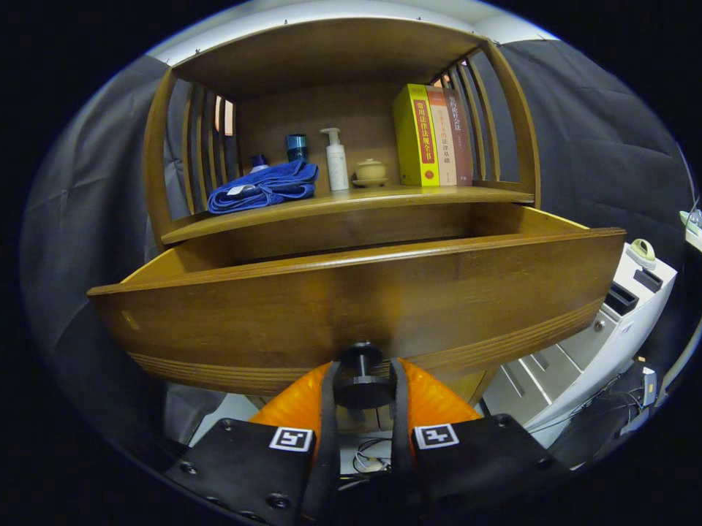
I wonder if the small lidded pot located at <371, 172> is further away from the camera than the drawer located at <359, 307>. yes
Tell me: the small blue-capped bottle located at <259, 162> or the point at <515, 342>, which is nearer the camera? the point at <515, 342>
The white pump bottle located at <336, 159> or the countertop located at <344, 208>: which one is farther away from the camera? the white pump bottle
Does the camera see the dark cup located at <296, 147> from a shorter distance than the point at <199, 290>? no
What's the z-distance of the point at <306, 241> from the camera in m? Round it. 0.45 metres
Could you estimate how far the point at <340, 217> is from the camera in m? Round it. 0.43 metres
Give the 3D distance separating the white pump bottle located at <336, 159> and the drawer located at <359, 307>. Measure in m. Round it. 0.51 metres
